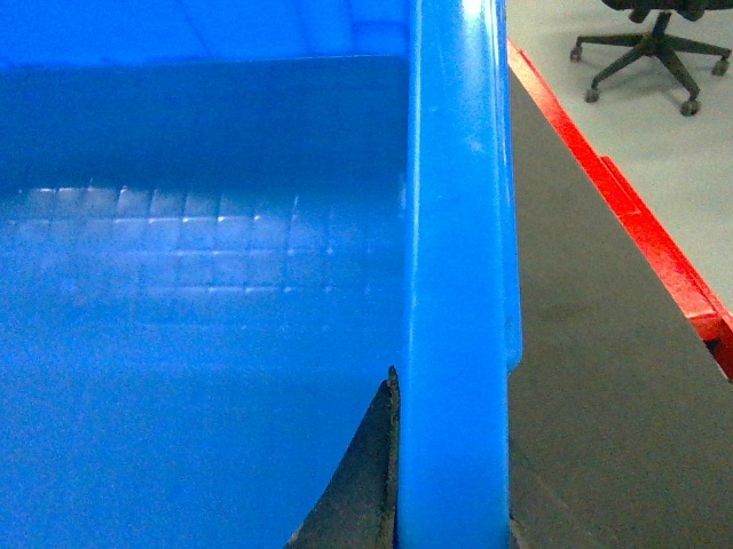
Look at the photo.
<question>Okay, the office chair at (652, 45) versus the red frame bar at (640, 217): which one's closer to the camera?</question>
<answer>red frame bar</answer>
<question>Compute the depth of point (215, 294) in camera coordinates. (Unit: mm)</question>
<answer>237</answer>
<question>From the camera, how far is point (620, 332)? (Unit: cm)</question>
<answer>38.1</answer>
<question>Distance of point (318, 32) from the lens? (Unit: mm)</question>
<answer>252</answer>
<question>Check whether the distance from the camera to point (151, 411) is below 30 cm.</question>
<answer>Yes.</answer>
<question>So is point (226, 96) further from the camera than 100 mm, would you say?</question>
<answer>Yes.</answer>
